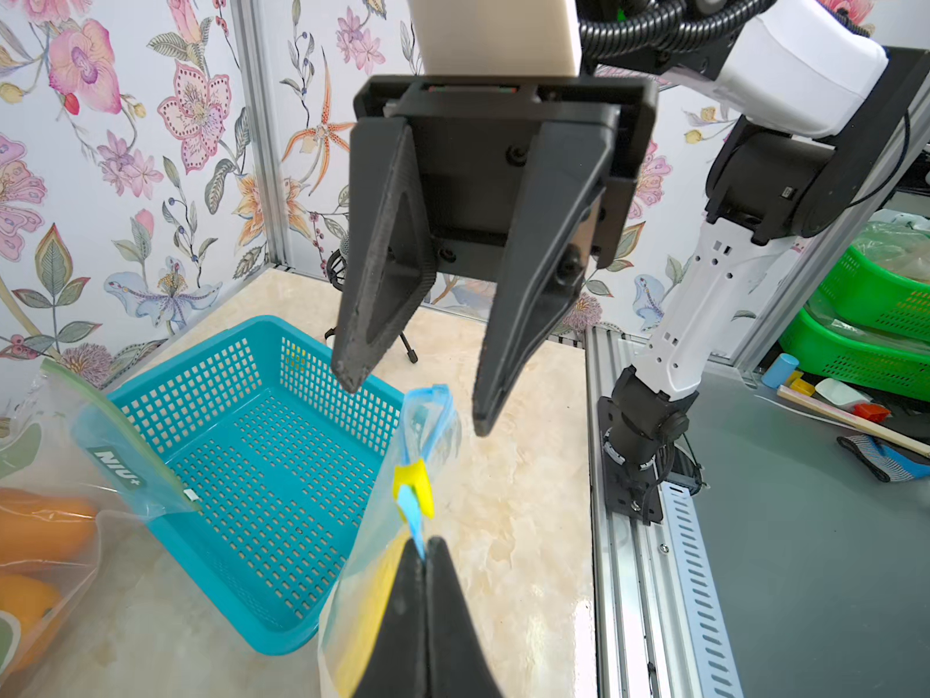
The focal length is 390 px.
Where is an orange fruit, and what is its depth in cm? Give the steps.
Pixel: (20, 594)
Edge pixels: (11, 574), (43, 651)
Size in the image = sqrt((43 - 11)^2 + (651 - 574)^2) = 83 px
True size: about 6.8 cm
Depth = focal length * true size / size in the image = 390 * 6.8 / 83 = 32.0 cm
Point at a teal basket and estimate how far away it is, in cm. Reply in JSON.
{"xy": [267, 440], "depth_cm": 53.5}
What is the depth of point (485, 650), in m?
0.386
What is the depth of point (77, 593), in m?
0.326
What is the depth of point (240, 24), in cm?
70.3
